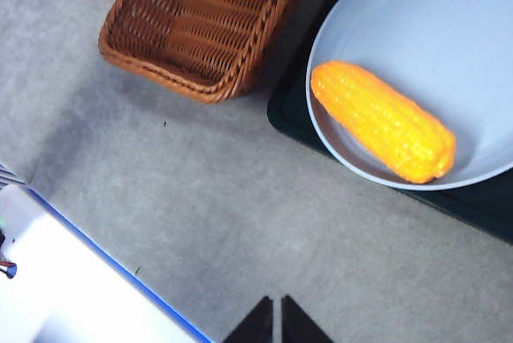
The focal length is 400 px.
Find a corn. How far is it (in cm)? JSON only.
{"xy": [383, 121], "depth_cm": 28.9}
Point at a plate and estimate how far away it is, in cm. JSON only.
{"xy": [480, 54], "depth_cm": 30.6}
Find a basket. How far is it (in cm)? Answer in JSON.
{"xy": [193, 39], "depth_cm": 43.5}
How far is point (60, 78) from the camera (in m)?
0.531
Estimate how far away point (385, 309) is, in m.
0.303
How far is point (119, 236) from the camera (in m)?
0.429
